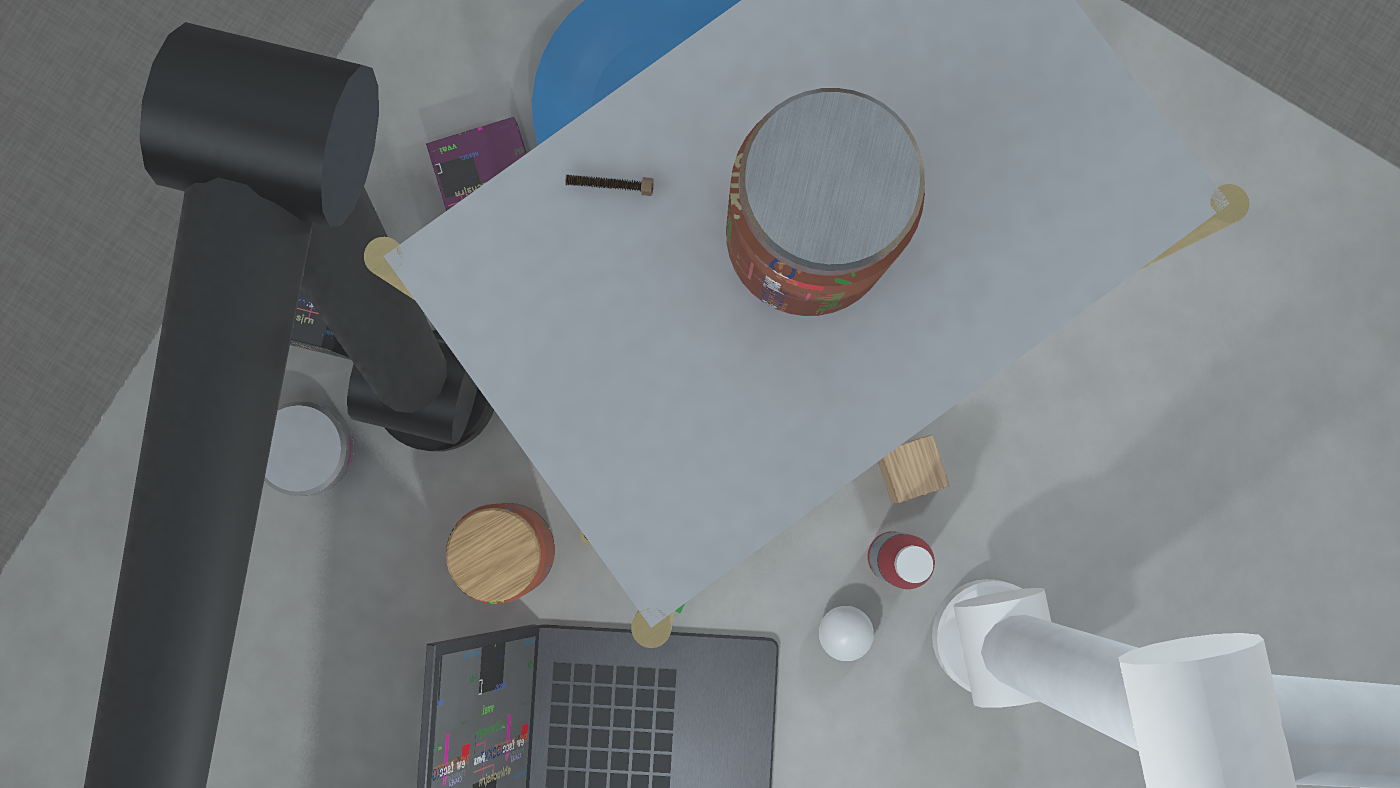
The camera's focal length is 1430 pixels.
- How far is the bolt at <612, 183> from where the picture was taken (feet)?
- 2.0ft
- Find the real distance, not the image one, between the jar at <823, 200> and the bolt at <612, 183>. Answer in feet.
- 0.5ft
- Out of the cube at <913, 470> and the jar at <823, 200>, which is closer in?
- the jar
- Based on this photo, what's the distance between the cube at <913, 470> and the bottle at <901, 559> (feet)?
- 0.4ft
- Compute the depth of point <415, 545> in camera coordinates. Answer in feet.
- 4.3ft
